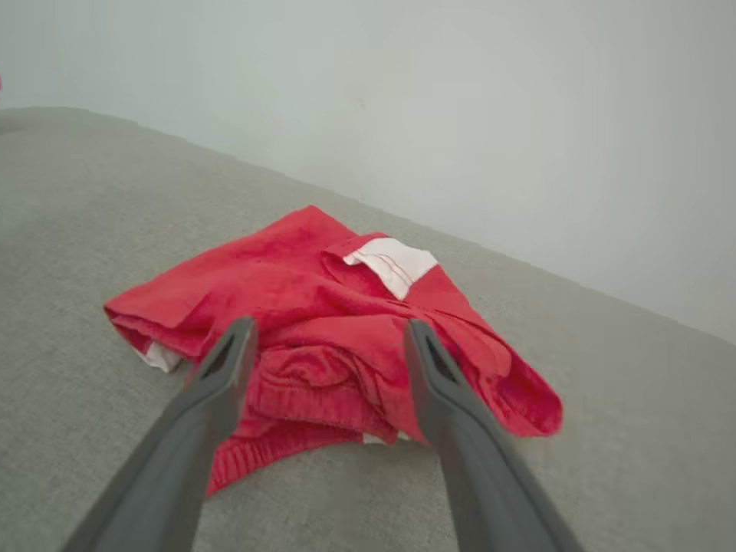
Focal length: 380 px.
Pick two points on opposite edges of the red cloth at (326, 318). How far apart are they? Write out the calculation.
Physical size: about 13.2 cm
Edges: (307, 208), (348, 441)
Size in the image = sqrt((348 - 307)^2 + (441 - 208)^2) = 237 px
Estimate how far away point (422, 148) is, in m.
0.562
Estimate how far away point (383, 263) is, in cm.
20.5
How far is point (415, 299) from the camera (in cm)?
19.7
